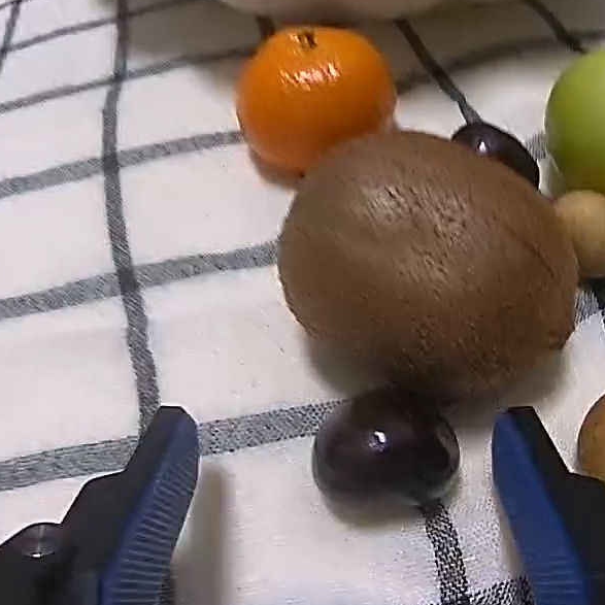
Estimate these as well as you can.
The tangerine at pixel x=313, y=89 has a depth from the camera of 171 mm.
Measured across, the dark plum at pixel x=389, y=442 comes to 28 mm.
To grasp the kiwi, the gripper must open about 63 mm.
